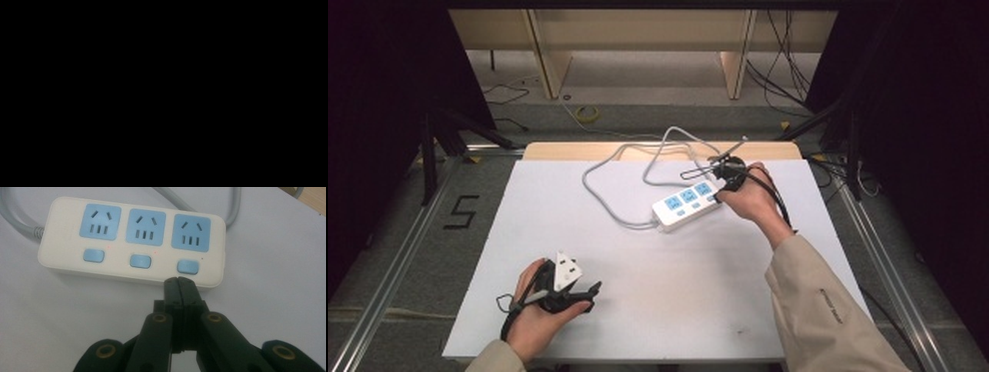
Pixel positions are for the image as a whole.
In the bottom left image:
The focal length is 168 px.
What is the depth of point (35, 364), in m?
0.161
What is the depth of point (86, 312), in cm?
17.1
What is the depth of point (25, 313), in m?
0.169
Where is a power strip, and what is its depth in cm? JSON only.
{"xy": [131, 237], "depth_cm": 15.3}
